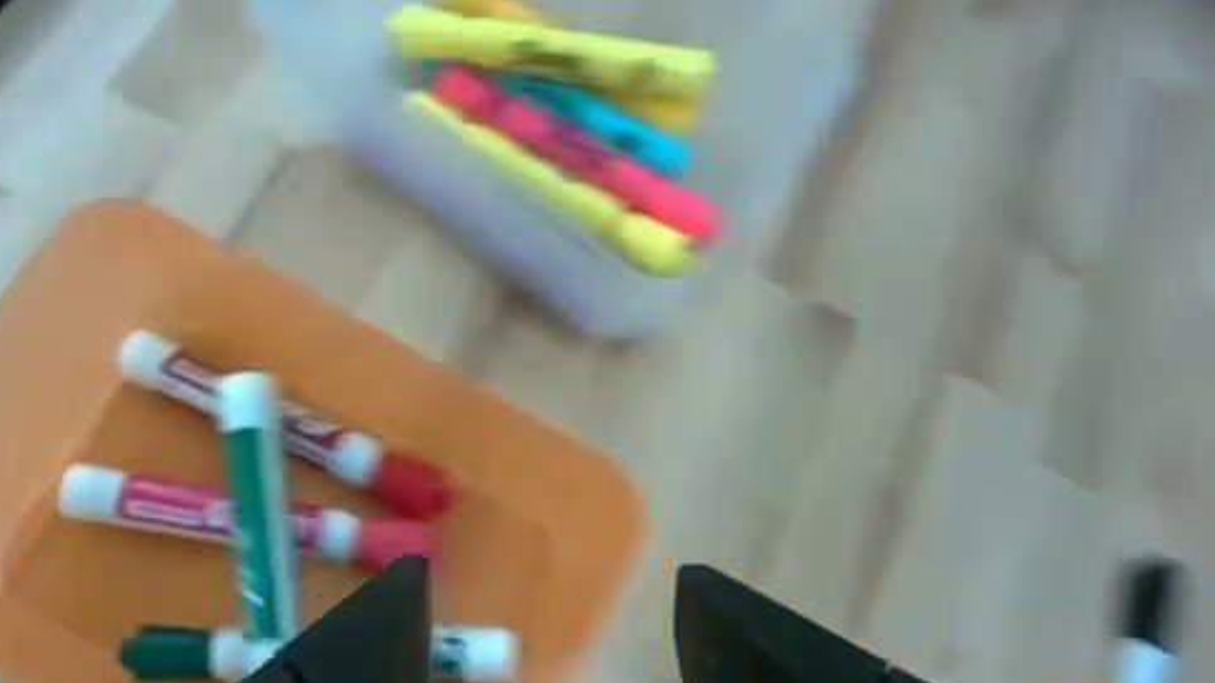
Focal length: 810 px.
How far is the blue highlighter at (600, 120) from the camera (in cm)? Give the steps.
Real size ≈ 7.7 cm
Edges: (510, 75), (686, 164)
Apparent size = √((686 - 510)² + (164 - 75)²) = 197 px
Depth = focal length × real size / apparent size = 810 × 7.7 / 197 = 31.7 cm
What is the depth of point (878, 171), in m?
0.349
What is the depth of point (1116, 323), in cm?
34.1
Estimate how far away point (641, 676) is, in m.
0.278
